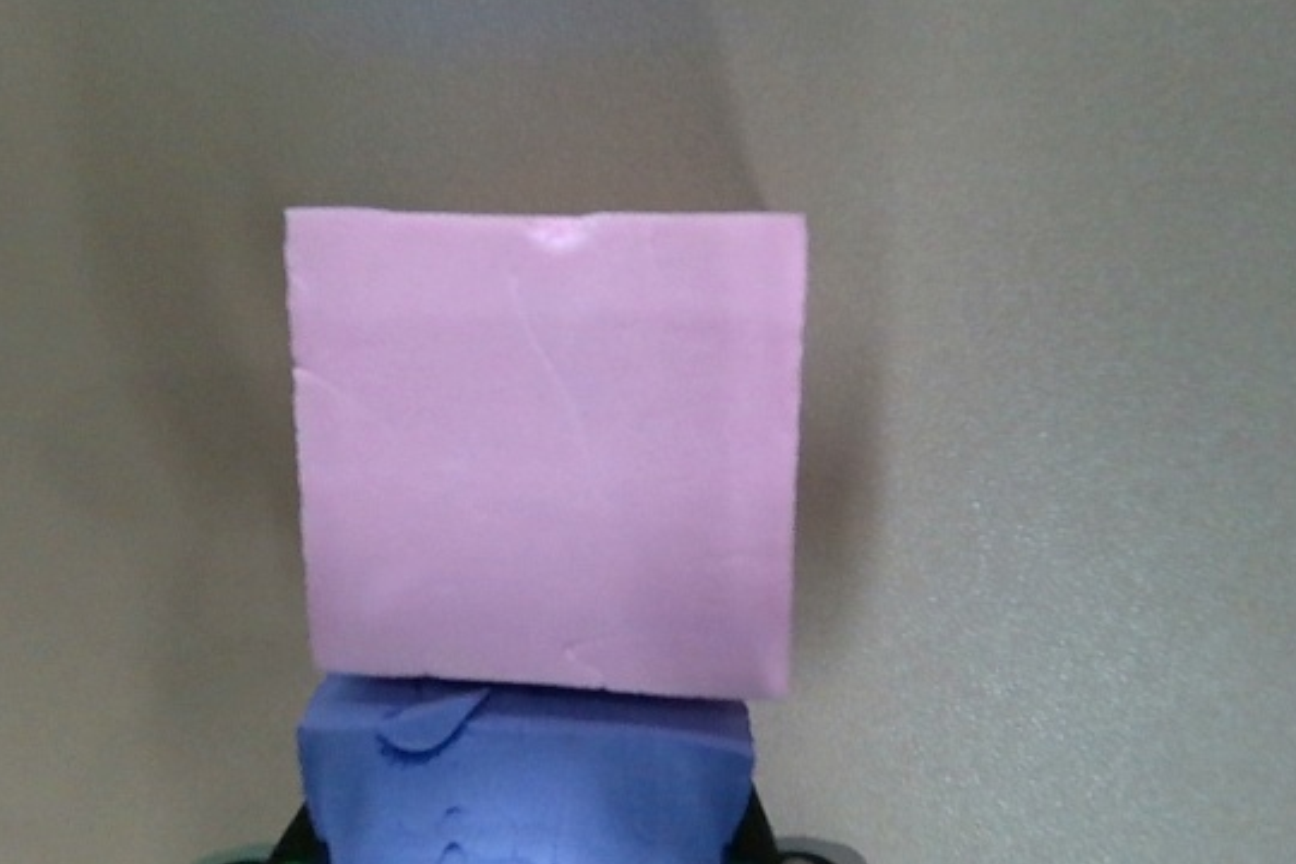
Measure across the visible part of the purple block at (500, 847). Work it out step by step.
Real size ≈ 5.4 cm
Opposite edges: (327, 847), (728, 847)
Size in pixels = 728 - 327 = 401 px
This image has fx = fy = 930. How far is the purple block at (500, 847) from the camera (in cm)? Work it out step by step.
Depth = focal length * real size / size in pixels = 930 * 5.4 / 401 = 12.5 cm
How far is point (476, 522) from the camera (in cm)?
11.6
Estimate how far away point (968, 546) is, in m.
0.17
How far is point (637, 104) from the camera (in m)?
0.16
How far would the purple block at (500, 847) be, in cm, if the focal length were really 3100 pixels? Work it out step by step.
Depth = focal length * real size / size in pixels = 3100 * 5.4 / 401 = 41.7 cm
